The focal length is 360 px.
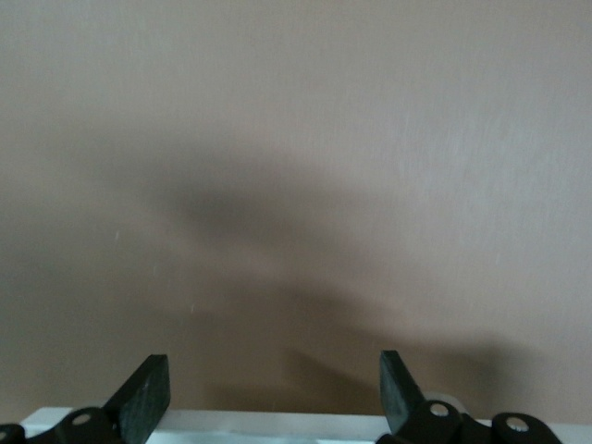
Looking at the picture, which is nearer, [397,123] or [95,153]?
[397,123]

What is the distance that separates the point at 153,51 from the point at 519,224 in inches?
8.59

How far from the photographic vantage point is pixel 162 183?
0.682 ft

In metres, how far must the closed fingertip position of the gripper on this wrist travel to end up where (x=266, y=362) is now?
0.06

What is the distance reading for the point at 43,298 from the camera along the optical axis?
0.23 meters

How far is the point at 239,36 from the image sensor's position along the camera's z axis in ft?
0.62

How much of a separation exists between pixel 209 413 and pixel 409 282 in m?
0.12

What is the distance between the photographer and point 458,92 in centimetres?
18.0

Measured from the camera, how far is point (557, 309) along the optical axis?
0.19 m

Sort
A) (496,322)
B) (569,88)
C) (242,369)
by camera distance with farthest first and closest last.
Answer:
(242,369), (496,322), (569,88)

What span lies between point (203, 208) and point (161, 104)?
63 mm

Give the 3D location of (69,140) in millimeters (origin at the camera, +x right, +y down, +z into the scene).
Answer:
(-136, -51, 211)

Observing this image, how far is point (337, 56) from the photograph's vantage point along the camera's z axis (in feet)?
0.61

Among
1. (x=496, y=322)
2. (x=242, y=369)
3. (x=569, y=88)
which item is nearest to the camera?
(x=569, y=88)

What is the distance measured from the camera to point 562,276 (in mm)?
187

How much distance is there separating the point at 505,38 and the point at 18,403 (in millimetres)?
372

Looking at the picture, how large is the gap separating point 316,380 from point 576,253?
0.518 ft

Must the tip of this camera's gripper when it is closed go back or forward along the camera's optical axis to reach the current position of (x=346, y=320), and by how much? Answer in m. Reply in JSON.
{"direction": "forward", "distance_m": 0.042}

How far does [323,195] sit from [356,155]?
0.03 metres

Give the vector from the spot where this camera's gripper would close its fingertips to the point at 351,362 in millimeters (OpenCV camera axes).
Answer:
(41, 18, 46)

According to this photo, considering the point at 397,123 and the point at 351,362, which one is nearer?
the point at 397,123

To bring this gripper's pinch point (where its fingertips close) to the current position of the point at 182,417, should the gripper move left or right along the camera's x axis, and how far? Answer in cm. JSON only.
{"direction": "left", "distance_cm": 4.0}

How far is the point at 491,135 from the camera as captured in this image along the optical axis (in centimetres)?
18.1

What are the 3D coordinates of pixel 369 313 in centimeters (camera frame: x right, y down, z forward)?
(4.0, 5.0, 20.4)

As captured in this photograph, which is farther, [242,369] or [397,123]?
[242,369]

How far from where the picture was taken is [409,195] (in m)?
0.19

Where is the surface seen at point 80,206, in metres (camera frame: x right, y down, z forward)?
(-0.133, -0.012, 0.217)
